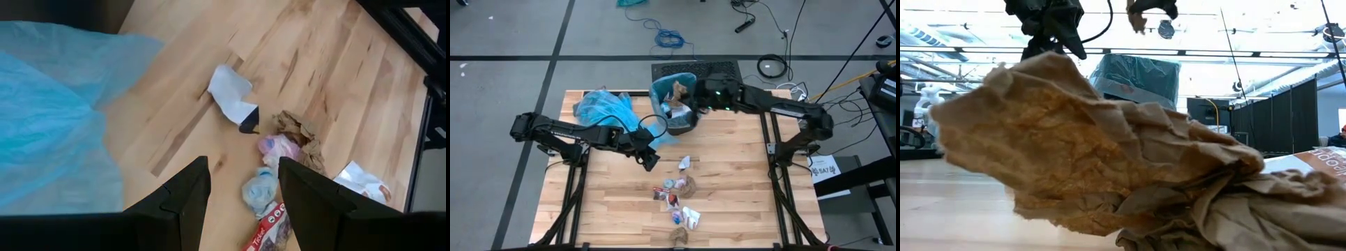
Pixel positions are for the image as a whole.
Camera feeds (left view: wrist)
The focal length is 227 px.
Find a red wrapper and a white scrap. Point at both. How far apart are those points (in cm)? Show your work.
Red wrapper: pixel (268, 226), depth: about 26.4 cm
White scrap: pixel (233, 98), depth: about 27.7 cm
Gap across the image: about 15.8 cm
Depth gap = 27.7 - 26.4 = 1.3 cm
Straight-line distance = sqrt(gap across the image^2 + depth gap^2) = sqrt(15.8^2 + 1.3^2) = 15.9 cm
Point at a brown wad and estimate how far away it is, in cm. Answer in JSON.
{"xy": [300, 132], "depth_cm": 29.9}
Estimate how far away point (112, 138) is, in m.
0.232
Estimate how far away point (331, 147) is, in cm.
34.8
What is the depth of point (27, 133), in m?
0.151
